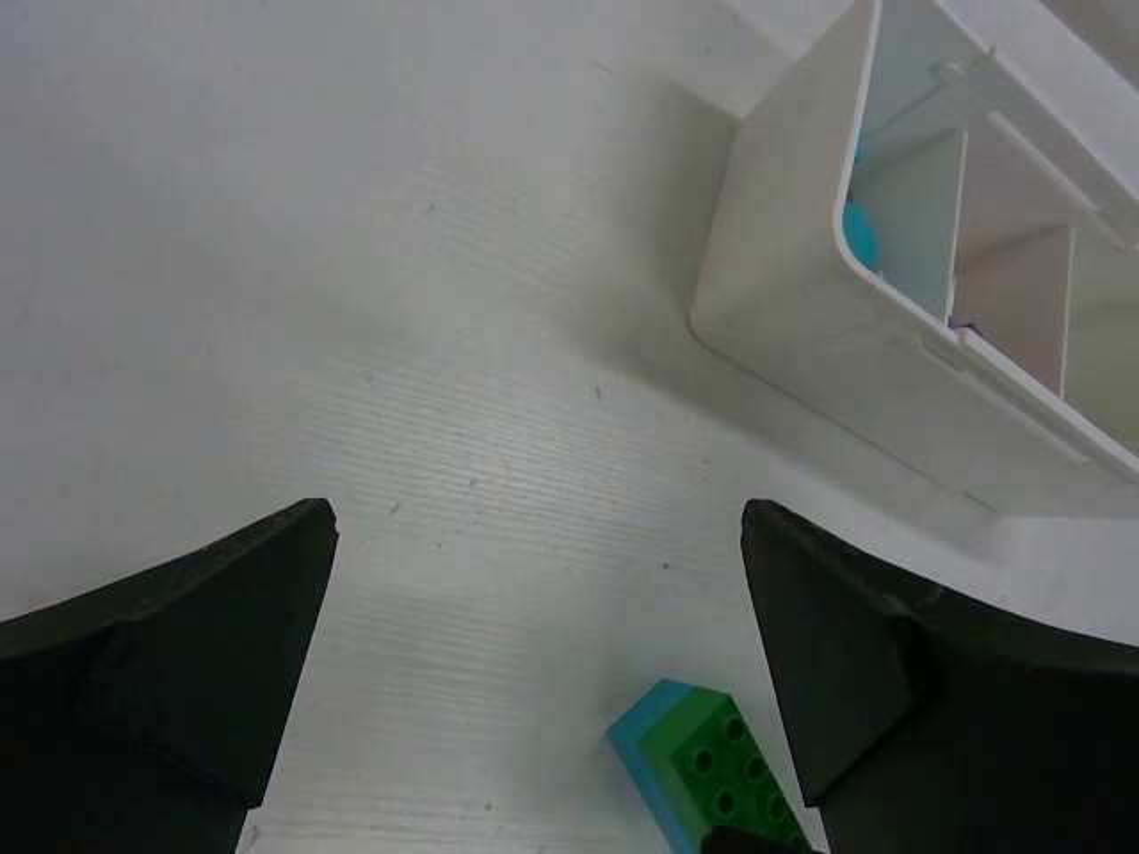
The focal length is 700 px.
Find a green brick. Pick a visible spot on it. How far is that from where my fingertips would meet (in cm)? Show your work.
Where the fingertips would meet: pixel (545, 512), depth ≈ 14.9 cm
Green brick: pixel (702, 755), depth ≈ 22.5 cm
Ahead = object depth − fingertip depth = 22.5 − 14.9 = 7.6 cm
Right of the fingertips ≈ 4.8 cm
Down from the fingertips ≈ 8.7 cm
Total distance = √(ahead² + right² + down²) = √(7.6² + 4.8² + 8.7²) = 12.5 cm
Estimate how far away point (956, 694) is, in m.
0.07
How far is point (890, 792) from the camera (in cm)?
8.3
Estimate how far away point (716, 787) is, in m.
0.22
